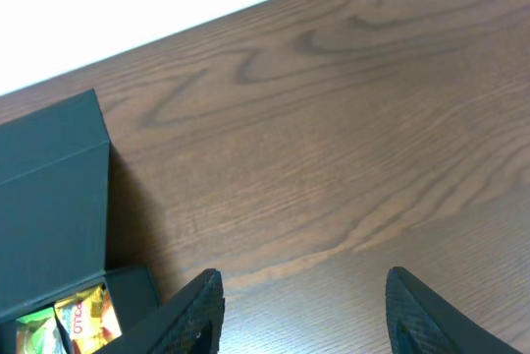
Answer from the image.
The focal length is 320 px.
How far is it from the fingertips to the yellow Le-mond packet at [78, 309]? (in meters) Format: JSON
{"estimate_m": 0.369}
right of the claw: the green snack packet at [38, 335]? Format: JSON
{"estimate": false}
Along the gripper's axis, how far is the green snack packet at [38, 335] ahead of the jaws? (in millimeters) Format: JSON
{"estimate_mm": 167}
